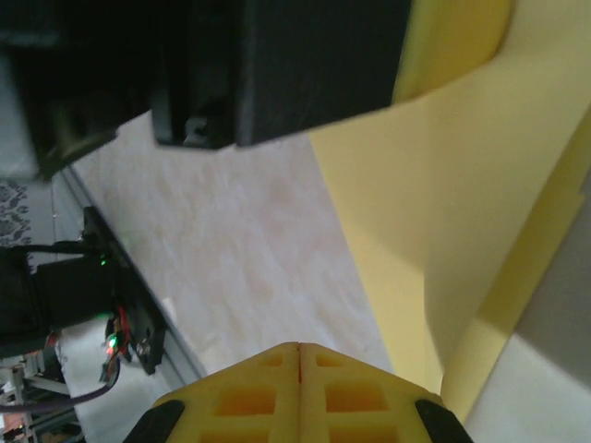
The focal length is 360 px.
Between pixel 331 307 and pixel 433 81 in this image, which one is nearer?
pixel 433 81

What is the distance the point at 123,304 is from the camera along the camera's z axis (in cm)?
34.1

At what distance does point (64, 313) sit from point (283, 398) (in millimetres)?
318

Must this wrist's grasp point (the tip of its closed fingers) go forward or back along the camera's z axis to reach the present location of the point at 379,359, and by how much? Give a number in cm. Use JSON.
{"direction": "forward", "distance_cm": 4.4}

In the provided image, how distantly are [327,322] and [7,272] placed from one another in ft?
0.904

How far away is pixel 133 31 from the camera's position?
0.066 m

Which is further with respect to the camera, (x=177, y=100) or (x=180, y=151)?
(x=180, y=151)

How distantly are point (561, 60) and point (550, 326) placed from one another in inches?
2.57

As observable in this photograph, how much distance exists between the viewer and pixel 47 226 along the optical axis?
0.597 metres

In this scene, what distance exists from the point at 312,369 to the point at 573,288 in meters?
0.068

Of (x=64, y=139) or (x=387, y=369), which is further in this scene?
(x=387, y=369)

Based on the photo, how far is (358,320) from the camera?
0.142 metres

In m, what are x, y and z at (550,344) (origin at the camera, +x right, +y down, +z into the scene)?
(0.067, 0.031, 0.094)

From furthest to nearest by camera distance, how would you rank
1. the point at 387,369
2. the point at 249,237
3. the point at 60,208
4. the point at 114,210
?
the point at 60,208
the point at 114,210
the point at 249,237
the point at 387,369

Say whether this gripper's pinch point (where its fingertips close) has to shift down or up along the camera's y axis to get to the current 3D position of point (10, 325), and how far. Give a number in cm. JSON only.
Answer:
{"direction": "down", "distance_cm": 4.1}

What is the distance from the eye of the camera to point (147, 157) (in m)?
0.270

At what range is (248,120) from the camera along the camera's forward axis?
77mm

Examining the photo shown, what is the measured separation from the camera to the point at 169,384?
0.312 metres

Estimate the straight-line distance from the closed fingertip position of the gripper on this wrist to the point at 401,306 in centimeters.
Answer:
4.9

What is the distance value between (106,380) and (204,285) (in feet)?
0.648

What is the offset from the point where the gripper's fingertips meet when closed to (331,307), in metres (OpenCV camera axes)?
(0.014, -0.001, 0.058)

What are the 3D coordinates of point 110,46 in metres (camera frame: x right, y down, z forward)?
(-0.032, -0.030, 0.061)

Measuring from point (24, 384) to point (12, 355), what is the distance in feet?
12.356

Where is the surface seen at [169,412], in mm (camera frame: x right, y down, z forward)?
(-21, 31, 60)

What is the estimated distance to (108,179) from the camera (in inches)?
13.74

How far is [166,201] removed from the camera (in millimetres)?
257

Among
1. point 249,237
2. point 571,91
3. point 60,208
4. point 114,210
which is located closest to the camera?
point 571,91
